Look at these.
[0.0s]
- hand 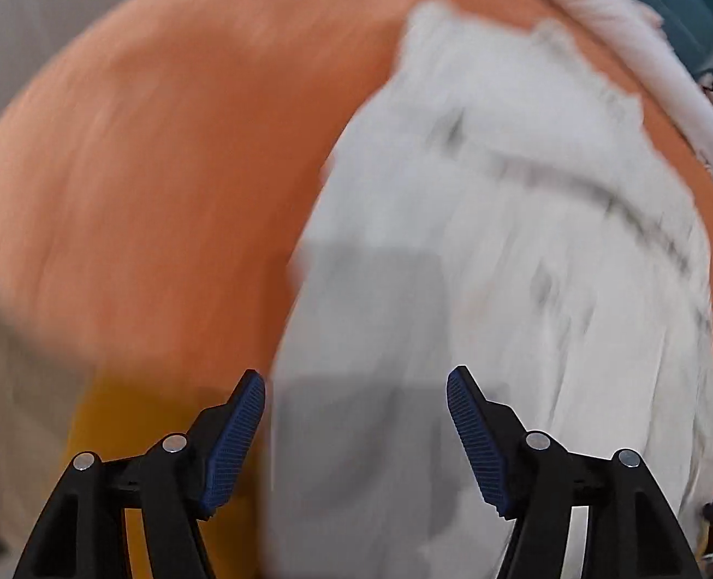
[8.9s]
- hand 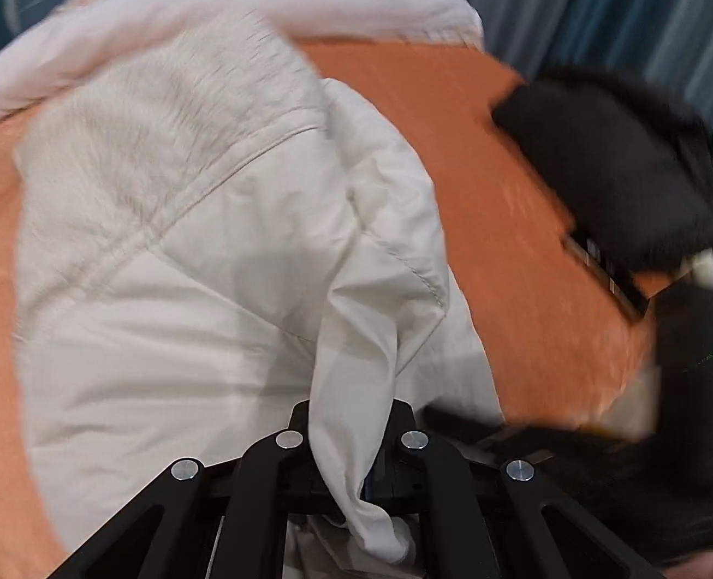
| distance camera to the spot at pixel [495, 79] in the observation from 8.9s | 75 centimeters |
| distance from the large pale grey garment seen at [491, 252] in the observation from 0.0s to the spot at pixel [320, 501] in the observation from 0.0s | 16 centimeters |
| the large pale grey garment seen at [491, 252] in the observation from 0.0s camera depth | 19 centimeters |
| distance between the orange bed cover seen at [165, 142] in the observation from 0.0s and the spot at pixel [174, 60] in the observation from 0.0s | 10 centimeters |
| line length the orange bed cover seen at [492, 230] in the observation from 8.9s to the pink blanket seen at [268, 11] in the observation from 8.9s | 75 centimeters |
